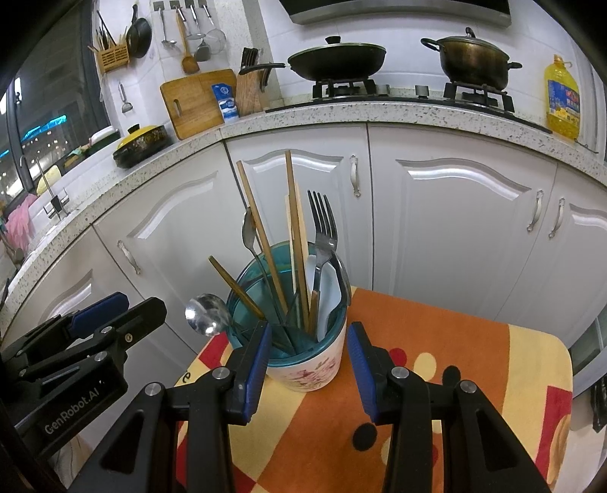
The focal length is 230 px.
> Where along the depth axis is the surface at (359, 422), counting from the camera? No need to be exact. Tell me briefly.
About 9in.
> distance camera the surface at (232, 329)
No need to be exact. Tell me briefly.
About 8in.
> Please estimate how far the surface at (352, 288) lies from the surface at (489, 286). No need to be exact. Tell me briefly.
Close to 18in.
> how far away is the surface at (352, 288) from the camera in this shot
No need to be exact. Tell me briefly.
I'd say 15in.
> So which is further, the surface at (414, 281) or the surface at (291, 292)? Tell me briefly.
The surface at (414, 281) is the more distant one.
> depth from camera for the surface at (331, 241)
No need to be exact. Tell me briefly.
8in.
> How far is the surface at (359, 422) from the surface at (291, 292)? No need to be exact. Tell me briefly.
I get 7in.
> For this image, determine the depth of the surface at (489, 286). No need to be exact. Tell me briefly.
It's 20in away.
